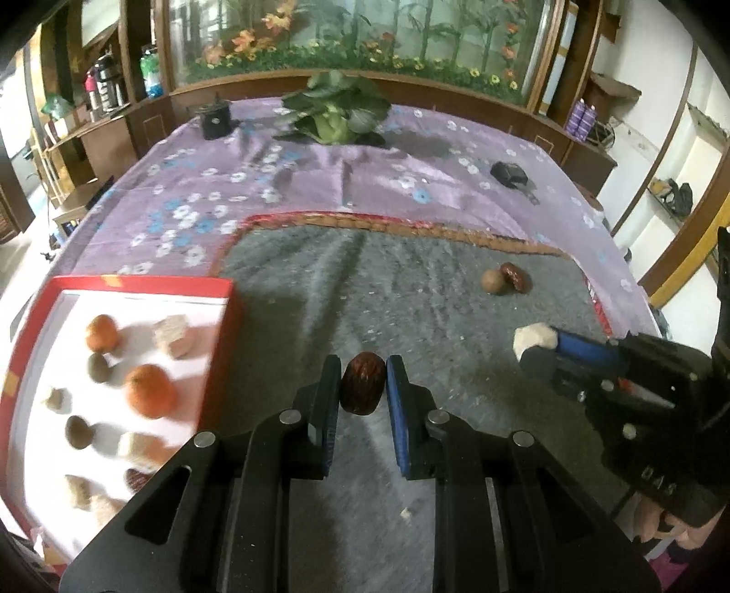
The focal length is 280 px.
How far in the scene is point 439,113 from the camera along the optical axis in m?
0.529

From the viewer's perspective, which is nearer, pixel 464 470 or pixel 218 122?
pixel 464 470

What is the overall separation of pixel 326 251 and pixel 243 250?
73 millimetres

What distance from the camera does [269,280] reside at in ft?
0.710

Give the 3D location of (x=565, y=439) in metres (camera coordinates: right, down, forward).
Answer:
(0.159, 0.111, 0.156)

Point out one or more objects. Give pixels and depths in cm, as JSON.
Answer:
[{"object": "red tray", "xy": [137, 290], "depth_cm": 18.3}, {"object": "leafy plant", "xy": [336, 114], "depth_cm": 33.2}, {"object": "purple flowered cloth", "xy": [274, 183], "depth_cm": 30.2}, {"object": "black key fob", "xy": [509, 174], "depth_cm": 35.5}, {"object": "brown round fruit", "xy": [494, 281], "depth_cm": 22.0}, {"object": "black box", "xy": [216, 119], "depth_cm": 36.8}]

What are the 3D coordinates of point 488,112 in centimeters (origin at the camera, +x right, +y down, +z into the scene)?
(61.5, -89.4, 104.2)

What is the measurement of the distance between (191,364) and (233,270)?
0.286 ft

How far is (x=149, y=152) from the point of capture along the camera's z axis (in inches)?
13.88

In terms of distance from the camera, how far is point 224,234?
9.83 inches

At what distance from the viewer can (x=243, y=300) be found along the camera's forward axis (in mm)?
202

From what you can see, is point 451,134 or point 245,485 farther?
point 451,134

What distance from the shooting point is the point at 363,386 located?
0.352 ft

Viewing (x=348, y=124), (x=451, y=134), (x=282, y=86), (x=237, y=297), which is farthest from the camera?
(x=282, y=86)

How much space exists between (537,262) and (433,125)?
1.298 ft

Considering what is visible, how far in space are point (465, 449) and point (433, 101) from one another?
1372mm

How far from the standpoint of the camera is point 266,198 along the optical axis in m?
0.284

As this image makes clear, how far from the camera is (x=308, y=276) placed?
220 mm
